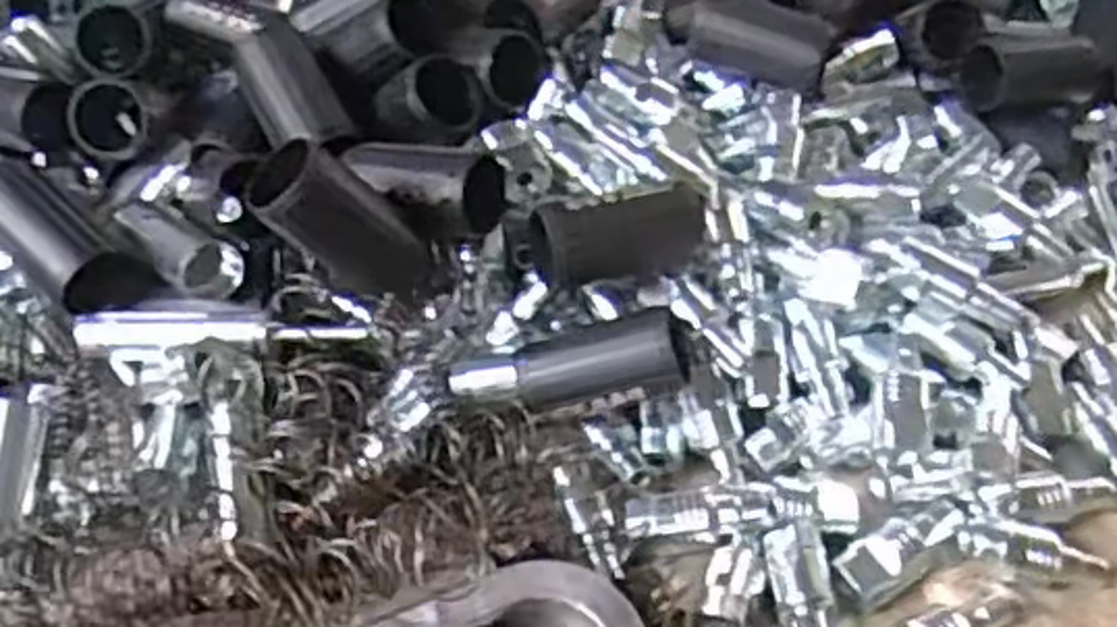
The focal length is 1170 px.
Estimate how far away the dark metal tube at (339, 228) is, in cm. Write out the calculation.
Edge pixels: (263, 158), (424, 288)
Real size ≈ 7.7 cm
Apparent size = √((424 - 263)² + (288 - 158)²) = 207 px
Distance from the camera = focal length × real size / apparent size = 1170 × 7.7 / 207 = 43.5 cm
